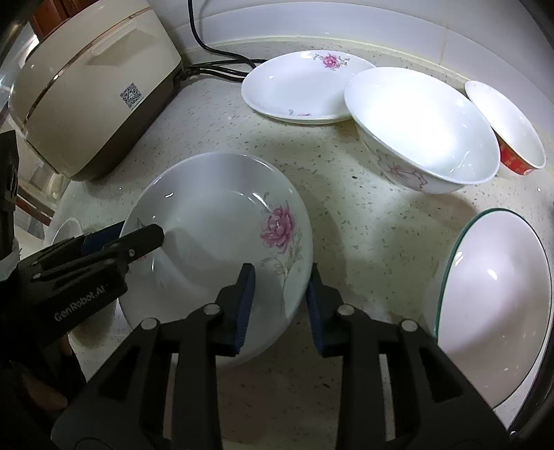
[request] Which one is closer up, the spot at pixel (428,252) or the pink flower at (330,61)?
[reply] spot at pixel (428,252)
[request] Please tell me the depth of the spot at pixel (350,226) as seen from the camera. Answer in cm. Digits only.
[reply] 14.6
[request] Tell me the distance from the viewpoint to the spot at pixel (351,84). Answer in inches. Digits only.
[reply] 4.5
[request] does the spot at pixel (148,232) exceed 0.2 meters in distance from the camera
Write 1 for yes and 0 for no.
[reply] 0
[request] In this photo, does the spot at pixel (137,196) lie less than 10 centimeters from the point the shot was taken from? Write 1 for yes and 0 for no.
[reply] 0
